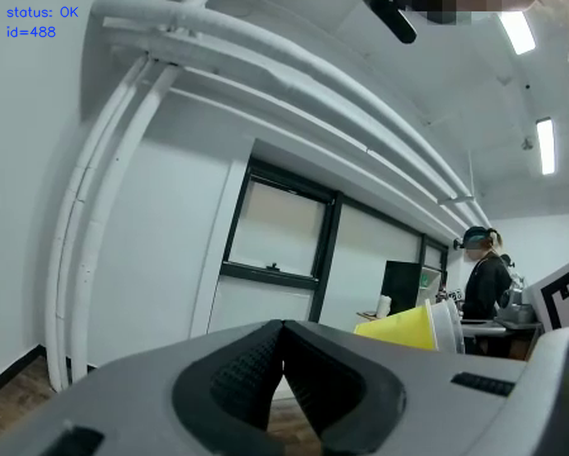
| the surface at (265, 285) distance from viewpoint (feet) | 4.9 |
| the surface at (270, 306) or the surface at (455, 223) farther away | surface at (455, 223) |
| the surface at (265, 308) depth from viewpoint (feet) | 4.9 |
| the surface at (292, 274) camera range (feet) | 5.2 |
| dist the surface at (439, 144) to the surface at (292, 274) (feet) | 9.3 |
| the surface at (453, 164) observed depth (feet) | 8.1 |
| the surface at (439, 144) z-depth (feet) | 7.4 |
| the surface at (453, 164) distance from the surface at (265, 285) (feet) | 11.2 |
